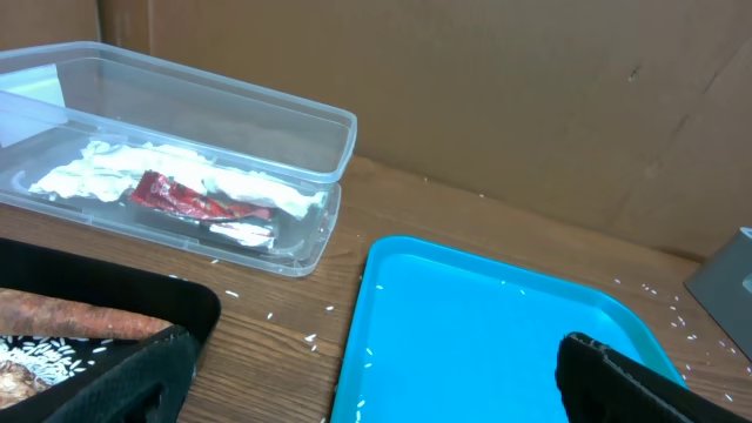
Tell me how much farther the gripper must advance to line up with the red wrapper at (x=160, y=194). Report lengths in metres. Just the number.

0.232

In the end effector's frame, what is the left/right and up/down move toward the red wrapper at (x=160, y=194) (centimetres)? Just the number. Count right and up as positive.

-18.8, -5.9

